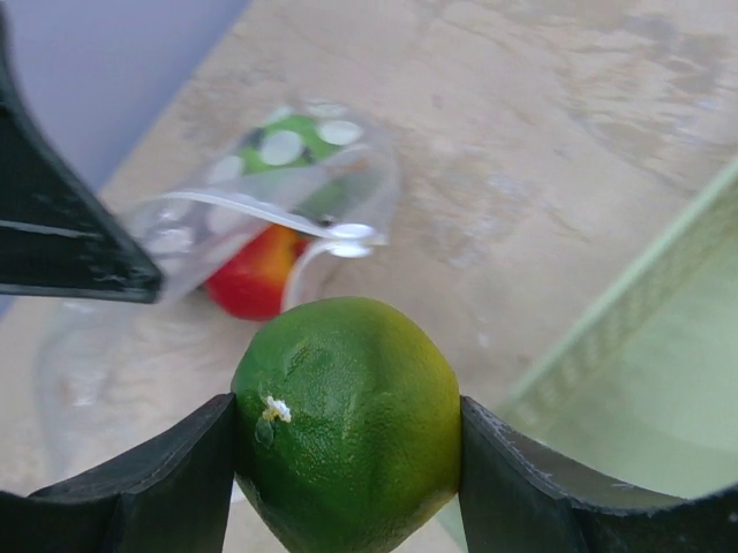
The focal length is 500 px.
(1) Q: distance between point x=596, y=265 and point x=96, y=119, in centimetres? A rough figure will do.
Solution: Just about 49 cm.
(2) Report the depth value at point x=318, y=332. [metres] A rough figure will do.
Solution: 0.13 m or so.
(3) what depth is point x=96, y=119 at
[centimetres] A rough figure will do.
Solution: About 50 cm from the camera.
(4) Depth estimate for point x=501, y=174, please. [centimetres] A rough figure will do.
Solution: 35 cm.
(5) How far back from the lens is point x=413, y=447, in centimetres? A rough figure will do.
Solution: It's about 12 cm away.
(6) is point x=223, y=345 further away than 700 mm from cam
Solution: no
